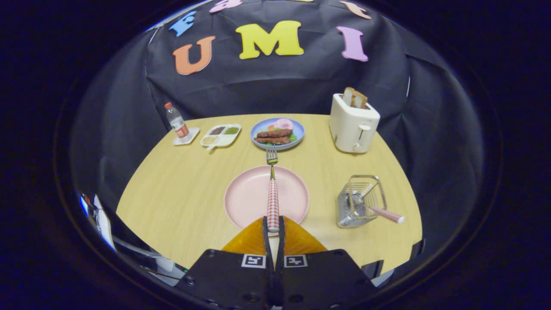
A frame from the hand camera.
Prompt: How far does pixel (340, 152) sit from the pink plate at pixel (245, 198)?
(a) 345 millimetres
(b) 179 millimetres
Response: a

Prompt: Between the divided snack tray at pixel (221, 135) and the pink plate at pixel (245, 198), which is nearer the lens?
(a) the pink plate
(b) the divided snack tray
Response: a

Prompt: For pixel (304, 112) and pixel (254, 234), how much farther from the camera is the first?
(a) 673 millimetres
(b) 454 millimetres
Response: a

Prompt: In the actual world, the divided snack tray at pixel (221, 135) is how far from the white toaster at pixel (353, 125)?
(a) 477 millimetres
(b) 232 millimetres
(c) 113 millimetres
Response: a

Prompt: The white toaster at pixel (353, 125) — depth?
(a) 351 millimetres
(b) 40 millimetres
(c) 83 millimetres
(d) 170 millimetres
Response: a

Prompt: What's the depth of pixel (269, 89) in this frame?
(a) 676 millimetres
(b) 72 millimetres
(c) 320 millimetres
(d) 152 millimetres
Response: a

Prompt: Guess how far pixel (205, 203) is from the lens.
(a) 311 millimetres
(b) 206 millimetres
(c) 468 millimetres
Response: a

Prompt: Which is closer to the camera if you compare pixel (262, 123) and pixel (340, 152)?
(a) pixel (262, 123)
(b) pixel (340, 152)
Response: b

